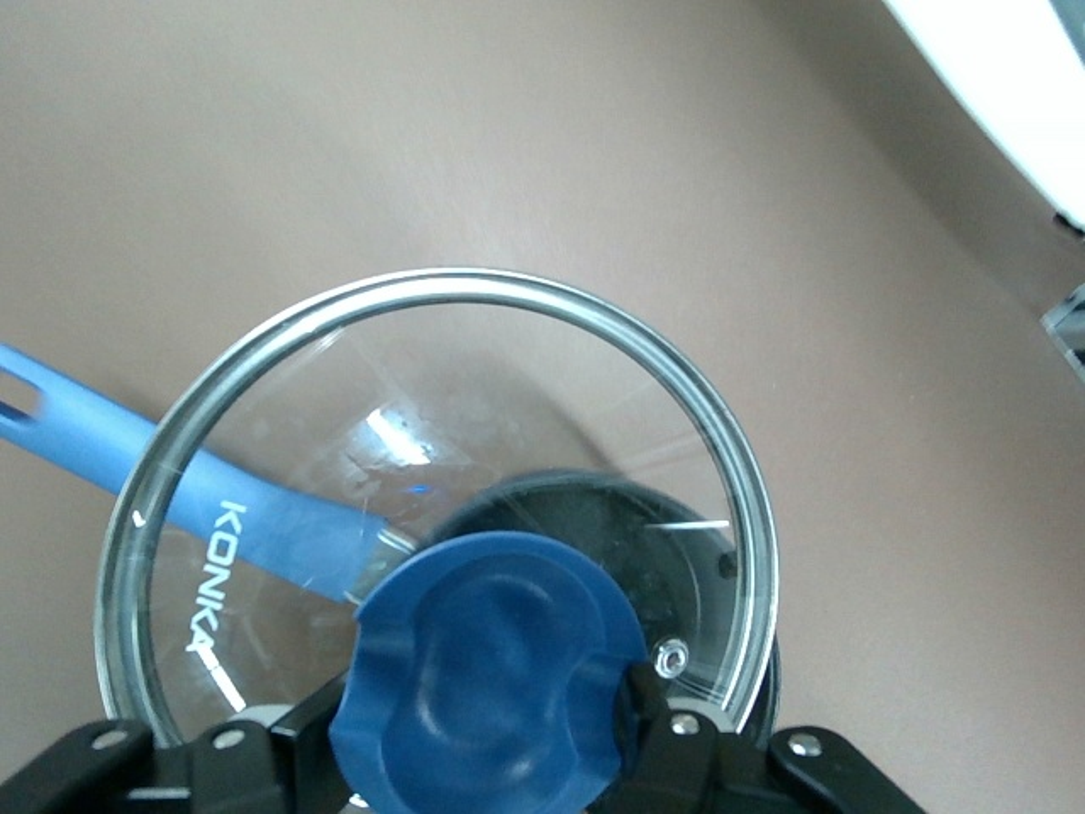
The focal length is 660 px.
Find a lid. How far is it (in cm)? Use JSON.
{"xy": [533, 431], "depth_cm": 34.0}
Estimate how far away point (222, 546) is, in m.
0.240
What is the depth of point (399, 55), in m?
0.334
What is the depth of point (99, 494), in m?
0.330
